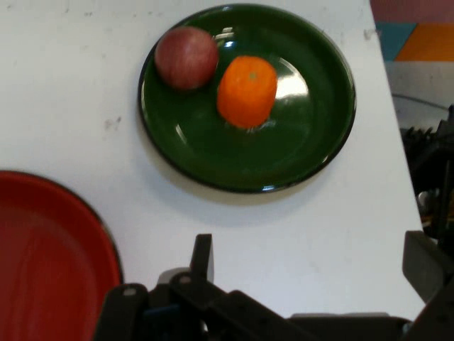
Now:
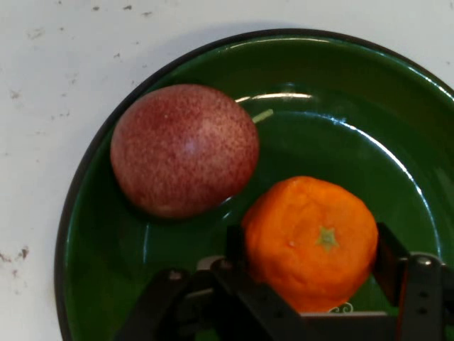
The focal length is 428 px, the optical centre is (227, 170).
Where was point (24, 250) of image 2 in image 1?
[119, 118]
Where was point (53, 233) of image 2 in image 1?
[130, 111]
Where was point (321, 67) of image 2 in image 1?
[244, 24]
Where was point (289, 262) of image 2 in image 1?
[234, 84]
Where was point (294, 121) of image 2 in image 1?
[237, 52]
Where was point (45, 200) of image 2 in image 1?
[124, 99]
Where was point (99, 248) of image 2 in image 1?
[154, 108]
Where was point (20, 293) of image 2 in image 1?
[120, 136]
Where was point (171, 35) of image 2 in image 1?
[171, 24]
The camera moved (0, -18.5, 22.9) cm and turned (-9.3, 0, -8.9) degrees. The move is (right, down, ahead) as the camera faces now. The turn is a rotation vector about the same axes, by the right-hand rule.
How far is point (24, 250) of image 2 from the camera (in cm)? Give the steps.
Match in image 1: (119, 118)
Lens distortion: small
Corrected for the turn = (119, 118) rotated by (9.3, 0, 8.9) degrees = (130, 29)
Parallax in y = 29 - 250 = -221 px
Pixels from centre = 29 - 170 = -141 px
Depth = (focal length * move down - pixels from centre * move ahead) / parallax = (428 * (-18.5) - (-141) * 22.9) / (-221) = (-7918 - (-3228.9)) / (-221) = -4689.1 / (-221) = 21.2 cm
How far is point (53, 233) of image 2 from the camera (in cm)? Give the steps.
Match in image 1: (130, 111)
Lens distortion: small
Corrected for the turn = (130, 111) rotated by (9.3, 0, 8.9) degrees = (142, 23)
Parallax in y = 23 - 233 = -210 px
Pixels from centre = 23 - 170 = -147 px
Depth = (focal length * move down - pixels from centre * move ahead) / parallax = (428 * (-18.5) - (-147) * 22.9) / (-210) = (-7918 - (-3366.3)) / (-210) = -4551.7 / (-210) = 21.7 cm
